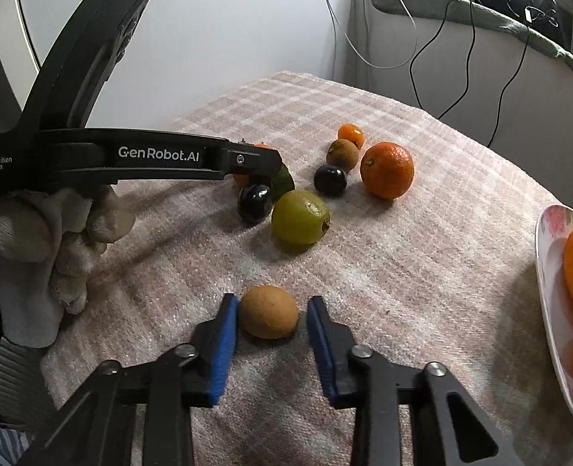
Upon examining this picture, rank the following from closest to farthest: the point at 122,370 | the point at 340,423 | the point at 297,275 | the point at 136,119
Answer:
the point at 122,370 < the point at 340,423 < the point at 297,275 < the point at 136,119

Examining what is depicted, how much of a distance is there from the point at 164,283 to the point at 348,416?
4.89 inches

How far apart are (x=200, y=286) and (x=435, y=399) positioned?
12.8cm

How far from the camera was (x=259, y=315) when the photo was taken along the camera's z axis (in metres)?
0.109

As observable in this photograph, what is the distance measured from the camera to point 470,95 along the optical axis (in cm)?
37.1

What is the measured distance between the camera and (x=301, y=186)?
0.193m

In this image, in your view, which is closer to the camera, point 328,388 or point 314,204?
point 328,388

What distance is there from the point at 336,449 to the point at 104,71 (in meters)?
0.200

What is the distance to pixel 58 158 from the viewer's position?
6.2cm

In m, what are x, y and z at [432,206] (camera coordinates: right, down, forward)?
(0.110, -0.020, 0.170)

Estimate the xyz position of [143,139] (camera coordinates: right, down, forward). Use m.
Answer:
(-0.051, -0.034, 0.079)

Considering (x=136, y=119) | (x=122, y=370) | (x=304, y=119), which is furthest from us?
(x=136, y=119)

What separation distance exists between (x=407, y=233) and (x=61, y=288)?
215mm

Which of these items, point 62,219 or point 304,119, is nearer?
point 62,219

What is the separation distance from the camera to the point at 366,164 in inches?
6.50

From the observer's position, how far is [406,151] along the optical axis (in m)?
0.160

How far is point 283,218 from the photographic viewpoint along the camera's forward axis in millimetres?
144

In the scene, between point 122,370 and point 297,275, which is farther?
point 297,275

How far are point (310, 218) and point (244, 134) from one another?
14.7 centimetres

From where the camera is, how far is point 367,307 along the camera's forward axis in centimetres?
12.7

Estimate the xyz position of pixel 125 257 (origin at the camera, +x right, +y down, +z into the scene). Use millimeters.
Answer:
(-112, 17, 155)

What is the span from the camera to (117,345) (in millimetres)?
115

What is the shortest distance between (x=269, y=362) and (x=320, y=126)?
22.1 centimetres
